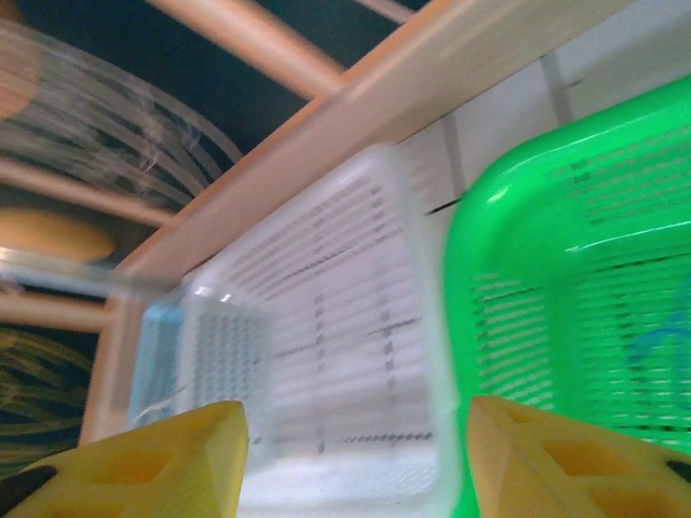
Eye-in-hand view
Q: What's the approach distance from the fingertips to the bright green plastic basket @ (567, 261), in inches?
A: 8 inches
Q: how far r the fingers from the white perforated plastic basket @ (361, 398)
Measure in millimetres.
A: 339 millimetres
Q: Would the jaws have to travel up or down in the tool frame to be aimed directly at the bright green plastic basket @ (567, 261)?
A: down
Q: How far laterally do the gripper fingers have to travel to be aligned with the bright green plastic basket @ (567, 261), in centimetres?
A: 15 centimetres right
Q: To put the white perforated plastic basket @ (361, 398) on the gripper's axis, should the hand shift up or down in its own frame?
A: down
